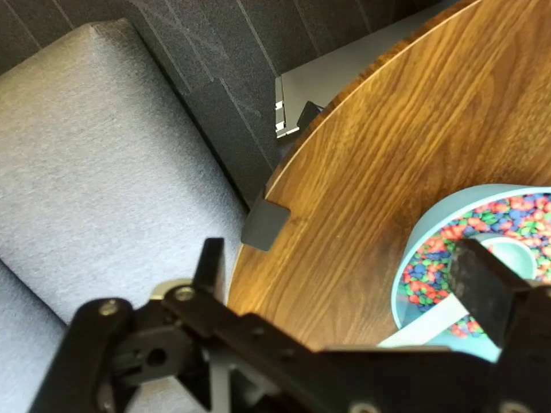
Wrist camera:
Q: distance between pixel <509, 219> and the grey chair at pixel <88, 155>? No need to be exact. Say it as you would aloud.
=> Eighty-nine centimetres
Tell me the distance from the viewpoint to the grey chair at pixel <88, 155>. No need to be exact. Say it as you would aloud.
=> Ninety-six centimetres
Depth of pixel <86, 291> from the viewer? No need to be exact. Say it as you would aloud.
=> One hundred fifteen centimetres
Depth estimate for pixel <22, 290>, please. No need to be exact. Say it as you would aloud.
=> One hundred nine centimetres
